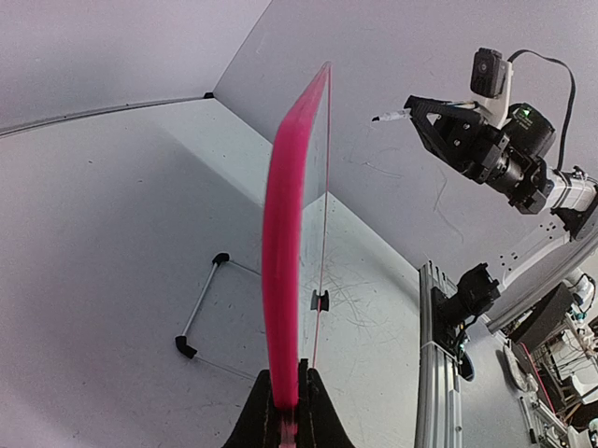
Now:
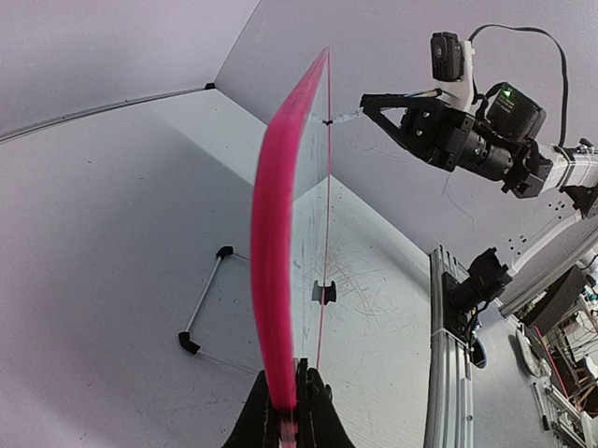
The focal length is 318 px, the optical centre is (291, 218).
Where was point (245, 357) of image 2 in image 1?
[239, 362]
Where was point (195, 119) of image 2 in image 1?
[194, 127]
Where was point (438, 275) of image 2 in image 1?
[427, 290]
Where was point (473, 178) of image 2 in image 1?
[466, 195]
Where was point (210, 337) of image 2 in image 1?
[206, 341]
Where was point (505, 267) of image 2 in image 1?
[495, 282]
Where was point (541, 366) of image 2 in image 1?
[528, 381]
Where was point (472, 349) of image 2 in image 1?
[460, 362]
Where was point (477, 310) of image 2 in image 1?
[466, 324]
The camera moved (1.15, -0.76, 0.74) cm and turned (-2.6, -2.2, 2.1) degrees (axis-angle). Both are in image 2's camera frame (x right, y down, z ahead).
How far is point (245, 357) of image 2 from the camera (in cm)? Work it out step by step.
In image 1: (239, 362)
Lens distortion: too large to triangulate
Depth by eye ~ 31.6 cm
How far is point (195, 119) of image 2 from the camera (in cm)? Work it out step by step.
In image 1: (194, 127)
Lens distortion: small
Without the rotation = (194, 127) rotated by (2.6, 2.2, -2.1) degrees = (202, 116)
Parallax in x = 202 - 195 = 7 px, too small to triangulate
Depth by eye ~ 60.8 cm
